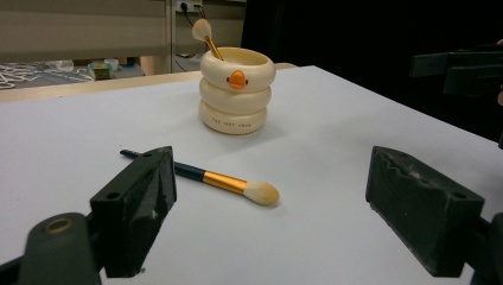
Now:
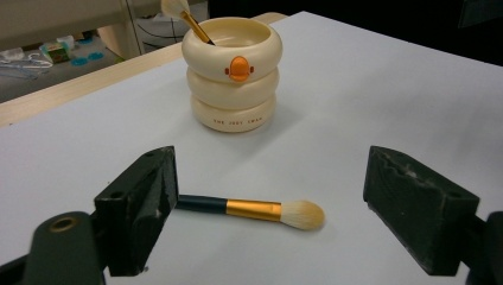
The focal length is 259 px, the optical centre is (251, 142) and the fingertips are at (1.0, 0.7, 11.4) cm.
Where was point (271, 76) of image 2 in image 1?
[264, 93]
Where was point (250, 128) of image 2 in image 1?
[241, 133]
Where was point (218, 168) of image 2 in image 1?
[207, 153]
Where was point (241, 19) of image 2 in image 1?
[248, 51]
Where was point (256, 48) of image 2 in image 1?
[254, 68]
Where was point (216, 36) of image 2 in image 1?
[228, 60]
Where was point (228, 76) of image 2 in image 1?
[228, 84]
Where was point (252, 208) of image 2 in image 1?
[223, 180]
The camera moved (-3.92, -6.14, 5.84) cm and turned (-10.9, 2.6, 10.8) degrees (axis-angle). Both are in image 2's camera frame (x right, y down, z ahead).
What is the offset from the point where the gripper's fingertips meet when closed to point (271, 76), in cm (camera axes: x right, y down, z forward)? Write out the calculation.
In image 1: (264, 93)
Lens distortion: small
Without the rotation = (264, 93) rotated by (10.9, -2.6, -10.8) degrees = (238, 39)
Shift in y = 39 - 76 = -37 px
Pixels from centre = 39 - 142 = -103 px
Depth = (focal length × move down - pixels from centre × move ahead) / shift = (259 × (-6.14) - (-103) × 5.84) / (-37) = (-1590.26 - (-601.52)) / (-37) = -988.74 / (-37) = 26.7 cm
Right of the camera = (x - centre x) × depth / focal length = (271 - 251) × 26.7 / 259 = 2.1 cm
Down from the camera = (y - centre y) × depth / focal length = (76 - 142) × 26.7 / 259 = -6.8 cm
From the fingertips = (right, down, depth) - fingertips = (2.1, -6.8, 26.7) - (1.0, 0.7, 11.4) = (1.1, -7.5, 15.3) cm
If I closed now, would that point be between the fingertips? no
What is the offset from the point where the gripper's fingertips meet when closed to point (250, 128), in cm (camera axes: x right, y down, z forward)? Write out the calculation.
In image 1: (241, 133)
Lens distortion: small
Without the rotation = (241, 133) rotated by (10.9, -2.6, -10.8) degrees = (223, 86)
Shift in y = 86 - 128 = -42 px
Pixels from centre = 86 - 142 = -56 px
Depth = (focal length × move down - pixels from centre × move ahead) / shift = (259 × (-6.14) - (-56) × 5.84) / (-42) = (-1590.26 - (-327.04)) / (-42) = -1263.22 / (-42) = 30.1 cm
Right of the camera = (x - centre x) × depth / focal length = (250 - 251) × 30.1 / 259 = -0.1 cm
Down from the camera = (y - centre y) × depth / focal length = (128 - 142) × 30.1 / 259 = -1.6 cm
From the fingertips = (right, down, depth) - fingertips = (-0.1, -1.6, 30.1) - (1.0, 0.7, 11.4) = (-1.1, -2.3, 18.7) cm
If I closed now, would that point be between the fingertips? no
